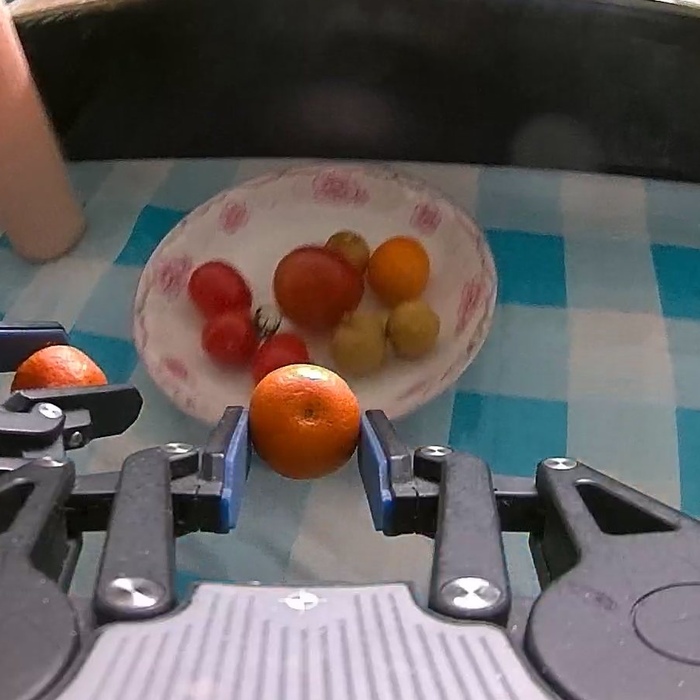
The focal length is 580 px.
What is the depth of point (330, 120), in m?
0.355
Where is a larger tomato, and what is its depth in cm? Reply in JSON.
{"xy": [317, 287], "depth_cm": 26.3}
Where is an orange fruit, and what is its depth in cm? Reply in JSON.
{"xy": [304, 413], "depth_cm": 13.1}
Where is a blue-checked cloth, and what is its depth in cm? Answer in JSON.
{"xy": [659, 344], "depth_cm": 24.9}
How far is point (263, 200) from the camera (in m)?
0.336
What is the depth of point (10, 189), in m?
0.317
